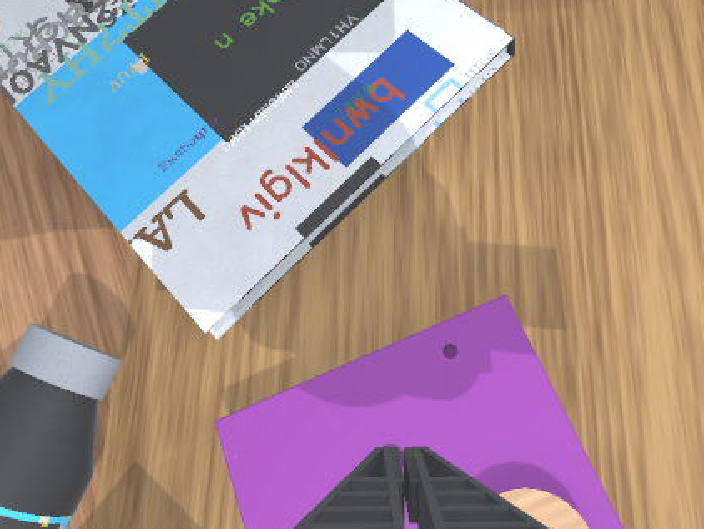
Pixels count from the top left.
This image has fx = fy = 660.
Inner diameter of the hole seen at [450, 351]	0.004 metres
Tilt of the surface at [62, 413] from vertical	30 deg
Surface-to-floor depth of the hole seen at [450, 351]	0.006 metres
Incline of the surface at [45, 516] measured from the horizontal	76 deg
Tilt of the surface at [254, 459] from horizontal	0 deg
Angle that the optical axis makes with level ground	67 deg
